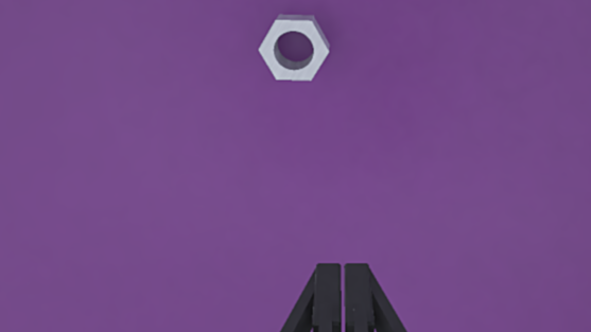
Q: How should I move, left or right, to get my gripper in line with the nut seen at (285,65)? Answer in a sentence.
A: Horizontally, the nut seen at (285,65) is offset from the gripper to the left.
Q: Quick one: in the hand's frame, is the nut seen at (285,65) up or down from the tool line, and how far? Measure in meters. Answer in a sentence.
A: In the eye-in-hand camera, the up/down gap between the gripper's aim and the nut seen at (285,65) is 0.042 meters up.
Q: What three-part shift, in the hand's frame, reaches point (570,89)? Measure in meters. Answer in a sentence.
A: Reaching point (570,89) means the fingers travel 0.065 meters right, 0.034 meters up and 0.039 meters forward.
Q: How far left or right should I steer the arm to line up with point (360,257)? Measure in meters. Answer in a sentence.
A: The left-right offset of point (360,257) with respect to the end effector is 0.006 meters right.
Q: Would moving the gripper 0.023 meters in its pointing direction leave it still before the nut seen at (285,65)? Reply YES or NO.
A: YES.
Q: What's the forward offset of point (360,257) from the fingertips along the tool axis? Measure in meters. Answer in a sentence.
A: Depth-wise, along the approach, point (360,257) lies in front of the fingers by 0.039 meters.
